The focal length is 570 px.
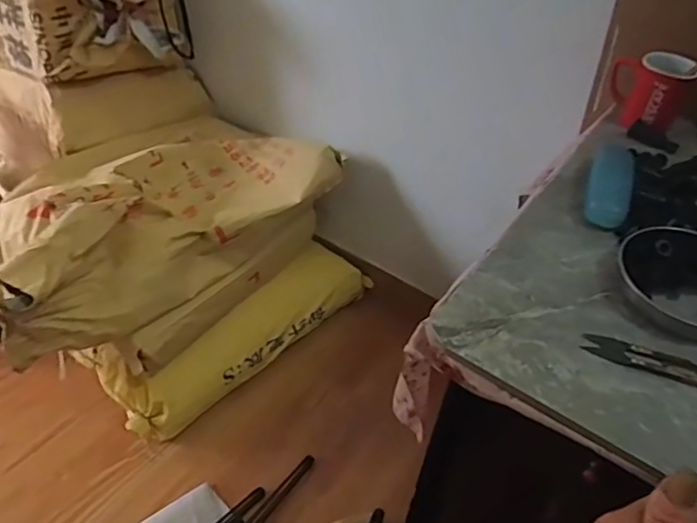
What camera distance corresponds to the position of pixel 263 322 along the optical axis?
1.361m

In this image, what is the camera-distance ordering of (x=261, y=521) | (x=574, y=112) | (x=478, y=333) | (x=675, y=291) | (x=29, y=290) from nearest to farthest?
(x=478, y=333), (x=675, y=291), (x=29, y=290), (x=574, y=112), (x=261, y=521)

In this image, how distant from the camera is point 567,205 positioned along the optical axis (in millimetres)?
693

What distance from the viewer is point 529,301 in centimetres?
56.9

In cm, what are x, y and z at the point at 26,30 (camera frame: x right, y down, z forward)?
(-68.0, -48.8, 125.7)

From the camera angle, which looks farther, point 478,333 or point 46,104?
point 46,104

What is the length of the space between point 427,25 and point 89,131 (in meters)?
0.793

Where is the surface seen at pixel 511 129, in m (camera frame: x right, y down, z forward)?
(0.333, -0.270, 1.171)

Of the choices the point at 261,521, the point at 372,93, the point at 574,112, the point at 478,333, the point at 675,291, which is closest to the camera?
the point at 478,333

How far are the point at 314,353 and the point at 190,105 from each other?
0.735 metres

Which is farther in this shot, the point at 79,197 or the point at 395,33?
the point at 395,33

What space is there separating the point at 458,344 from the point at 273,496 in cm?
85.1

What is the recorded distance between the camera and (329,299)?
1.502m

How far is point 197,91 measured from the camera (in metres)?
1.594

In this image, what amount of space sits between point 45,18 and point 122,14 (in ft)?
0.533

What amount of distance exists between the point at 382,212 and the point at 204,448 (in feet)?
2.342

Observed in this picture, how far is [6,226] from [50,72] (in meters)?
0.407

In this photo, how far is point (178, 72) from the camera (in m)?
1.560

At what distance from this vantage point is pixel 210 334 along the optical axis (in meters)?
1.266

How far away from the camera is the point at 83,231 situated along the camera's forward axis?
0.973 m

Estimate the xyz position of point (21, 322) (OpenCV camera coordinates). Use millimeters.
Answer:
(-546, 103, 978)

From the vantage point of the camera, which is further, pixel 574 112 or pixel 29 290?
pixel 574 112

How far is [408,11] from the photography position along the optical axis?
52.16 inches
